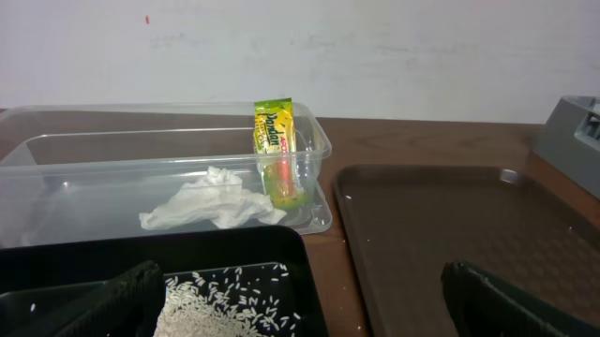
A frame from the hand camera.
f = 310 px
1. How far from the camera would you say the black tray at column 51, row 272 is?
a. 86.6cm
b. 25.5cm
c. 13.8cm
d. 47.0cm
b
2. How far ahead of the fingertips, along the approach axis, is the brown tray at column 429, row 215?
a. 15.9cm
b. 23.8cm
b
3. Sideways move to line up with the black tray at column 51, row 272, please.
a. left: 21.2cm
b. right: 21.2cm
a
